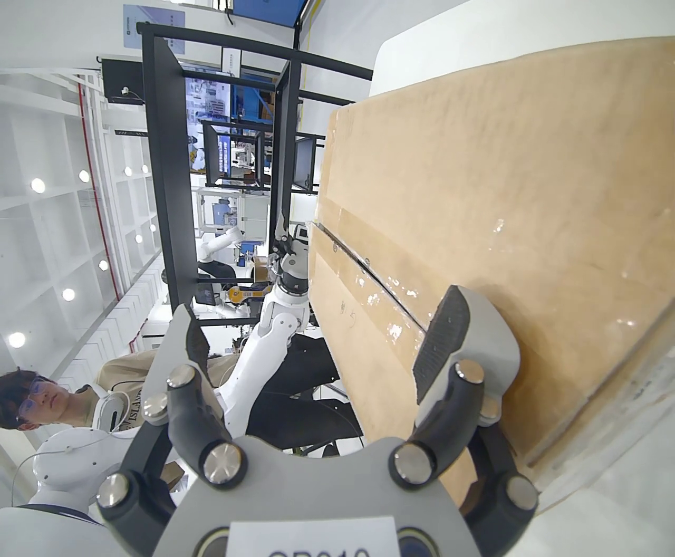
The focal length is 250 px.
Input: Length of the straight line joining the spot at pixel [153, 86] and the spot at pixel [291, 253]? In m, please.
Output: 0.514
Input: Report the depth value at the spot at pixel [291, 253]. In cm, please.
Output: 45.0
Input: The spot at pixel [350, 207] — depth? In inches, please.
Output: 8.5
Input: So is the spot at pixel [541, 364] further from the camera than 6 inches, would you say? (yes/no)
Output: No.
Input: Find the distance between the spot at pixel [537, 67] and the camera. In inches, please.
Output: 2.8
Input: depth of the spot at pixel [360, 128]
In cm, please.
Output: 18.7
